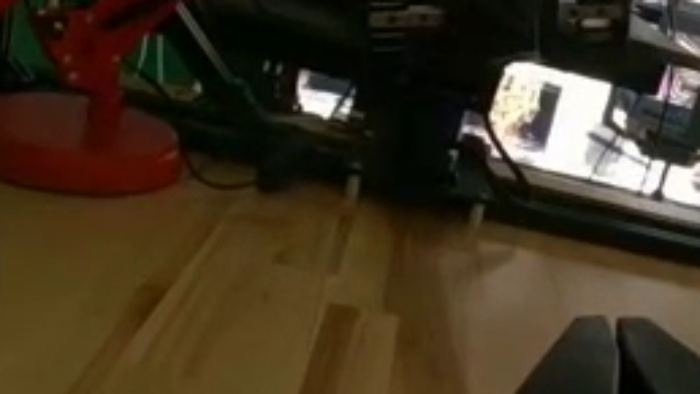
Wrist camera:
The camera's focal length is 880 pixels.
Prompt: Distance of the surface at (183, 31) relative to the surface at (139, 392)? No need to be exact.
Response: roughly 38cm

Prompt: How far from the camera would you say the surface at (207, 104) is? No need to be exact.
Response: Roughly 81cm from the viewpoint.

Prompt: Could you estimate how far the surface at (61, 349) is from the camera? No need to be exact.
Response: Approximately 46cm.

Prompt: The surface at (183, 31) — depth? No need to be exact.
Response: Maybe 74cm.

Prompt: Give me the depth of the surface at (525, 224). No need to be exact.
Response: Around 76cm.

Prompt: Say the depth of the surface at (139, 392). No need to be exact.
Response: Maybe 44cm.

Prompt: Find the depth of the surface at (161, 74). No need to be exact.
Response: Roughly 85cm from the viewpoint.

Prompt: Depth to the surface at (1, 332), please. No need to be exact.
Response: 46cm.

